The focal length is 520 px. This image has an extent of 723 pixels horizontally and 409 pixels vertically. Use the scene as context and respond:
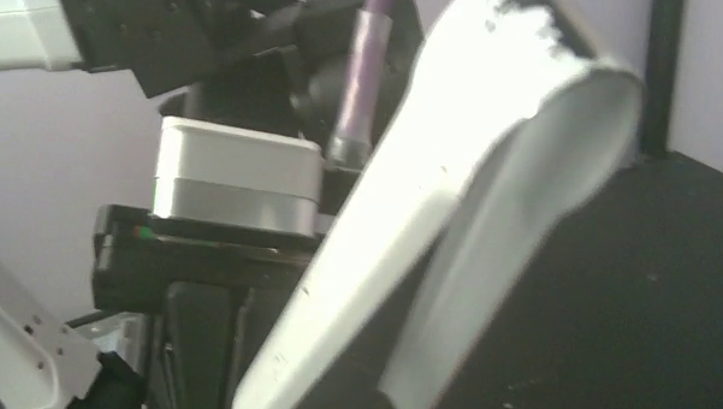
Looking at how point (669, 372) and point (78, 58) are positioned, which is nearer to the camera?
point (78, 58)

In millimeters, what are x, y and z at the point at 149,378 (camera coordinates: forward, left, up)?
(579, 248, -204)

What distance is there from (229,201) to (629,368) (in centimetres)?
47.2

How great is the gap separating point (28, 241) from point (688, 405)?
0.74 meters

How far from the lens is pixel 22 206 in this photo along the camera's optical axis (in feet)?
2.04

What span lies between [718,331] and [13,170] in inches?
30.38

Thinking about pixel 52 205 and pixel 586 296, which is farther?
pixel 52 205

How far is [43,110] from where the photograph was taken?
579 mm

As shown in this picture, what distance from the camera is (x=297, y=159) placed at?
130mm

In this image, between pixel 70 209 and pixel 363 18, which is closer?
pixel 363 18

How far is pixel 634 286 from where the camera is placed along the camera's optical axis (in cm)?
56.6

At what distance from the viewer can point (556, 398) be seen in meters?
0.47

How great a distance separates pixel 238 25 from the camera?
0.23 metres

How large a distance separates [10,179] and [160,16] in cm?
53.0

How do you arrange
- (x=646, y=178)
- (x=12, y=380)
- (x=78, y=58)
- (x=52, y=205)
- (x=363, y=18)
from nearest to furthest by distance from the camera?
(x=363, y=18), (x=78, y=58), (x=12, y=380), (x=52, y=205), (x=646, y=178)

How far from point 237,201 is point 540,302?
0.51 metres

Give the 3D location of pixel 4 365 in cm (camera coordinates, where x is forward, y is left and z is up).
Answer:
(32.6, 24.3, -10.9)

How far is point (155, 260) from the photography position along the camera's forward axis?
0.16m

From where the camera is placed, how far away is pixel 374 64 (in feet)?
0.51

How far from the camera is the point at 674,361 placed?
0.48m

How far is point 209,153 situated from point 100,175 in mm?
588

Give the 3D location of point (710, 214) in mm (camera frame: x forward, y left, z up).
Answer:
(642, -403, -13)

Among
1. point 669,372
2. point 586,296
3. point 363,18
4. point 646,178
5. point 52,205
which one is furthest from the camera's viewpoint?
point 646,178
